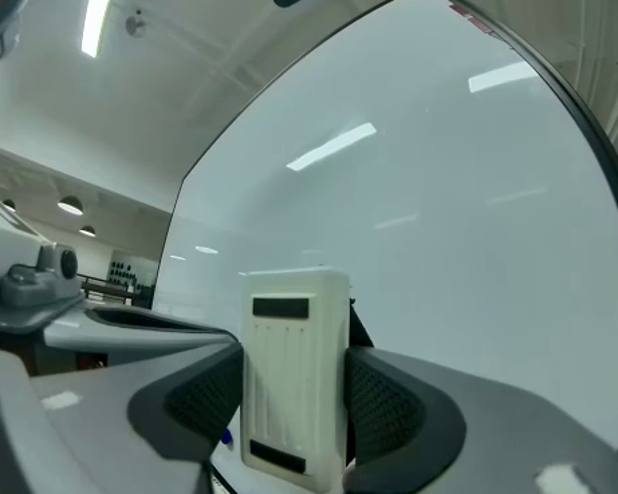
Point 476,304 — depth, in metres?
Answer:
0.116 m
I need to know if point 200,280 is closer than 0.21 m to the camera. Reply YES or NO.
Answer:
NO
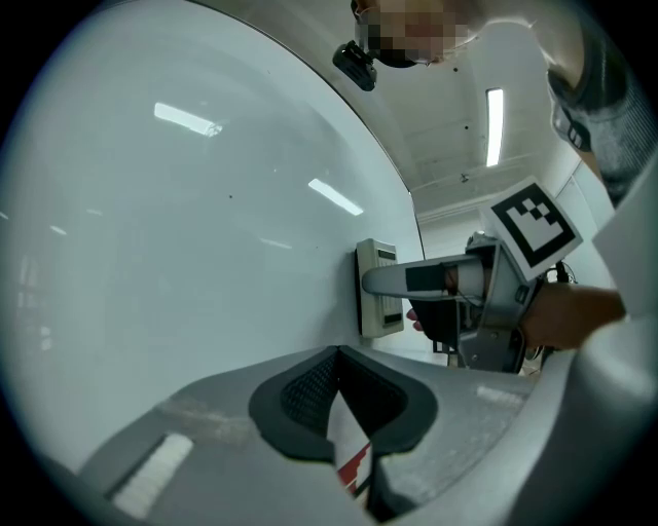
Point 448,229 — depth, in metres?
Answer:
3.114 m
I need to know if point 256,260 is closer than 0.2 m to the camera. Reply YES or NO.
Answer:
YES
